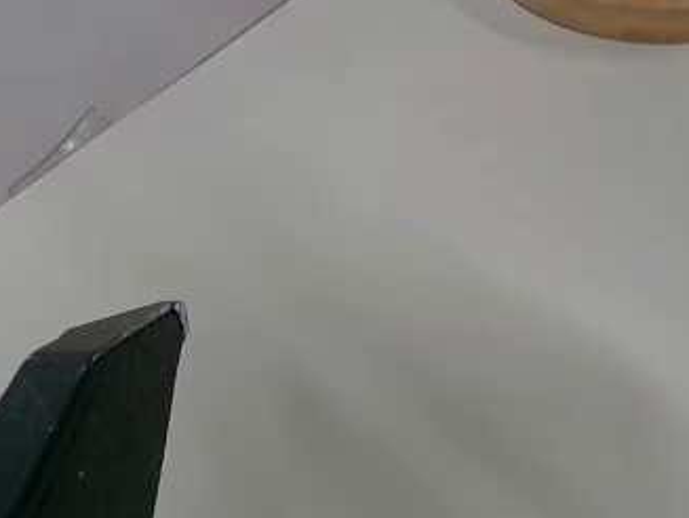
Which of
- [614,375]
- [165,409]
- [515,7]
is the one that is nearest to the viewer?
[165,409]

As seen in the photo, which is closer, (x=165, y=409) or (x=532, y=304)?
(x=165, y=409)

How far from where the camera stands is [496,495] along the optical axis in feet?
0.591

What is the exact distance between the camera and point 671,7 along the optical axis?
23.6cm

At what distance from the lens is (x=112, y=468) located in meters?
0.076

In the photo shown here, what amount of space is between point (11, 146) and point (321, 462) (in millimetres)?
169

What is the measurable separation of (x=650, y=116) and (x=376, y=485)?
0.127 meters

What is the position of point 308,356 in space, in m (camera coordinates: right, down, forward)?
(-0.009, 0.025, 0.211)

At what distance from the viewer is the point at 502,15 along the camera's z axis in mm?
265

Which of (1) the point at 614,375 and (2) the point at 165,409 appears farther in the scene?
(1) the point at 614,375

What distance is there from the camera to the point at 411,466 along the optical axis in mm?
189

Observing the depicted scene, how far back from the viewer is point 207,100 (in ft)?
0.917

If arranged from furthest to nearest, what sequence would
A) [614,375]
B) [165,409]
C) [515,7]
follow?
1. [515,7]
2. [614,375]
3. [165,409]

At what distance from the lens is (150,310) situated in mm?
96

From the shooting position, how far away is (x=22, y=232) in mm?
267

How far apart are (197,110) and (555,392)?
0.153 m

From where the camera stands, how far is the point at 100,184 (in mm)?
270

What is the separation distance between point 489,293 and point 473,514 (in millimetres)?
57

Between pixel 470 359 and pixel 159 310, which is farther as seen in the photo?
pixel 470 359

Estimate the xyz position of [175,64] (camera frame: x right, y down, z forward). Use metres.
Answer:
(-0.058, -0.068, 0.296)

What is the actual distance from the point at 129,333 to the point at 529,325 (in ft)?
0.442

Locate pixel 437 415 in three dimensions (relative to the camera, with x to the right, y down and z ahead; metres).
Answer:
(0.022, 0.037, 0.194)

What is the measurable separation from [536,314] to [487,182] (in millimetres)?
46
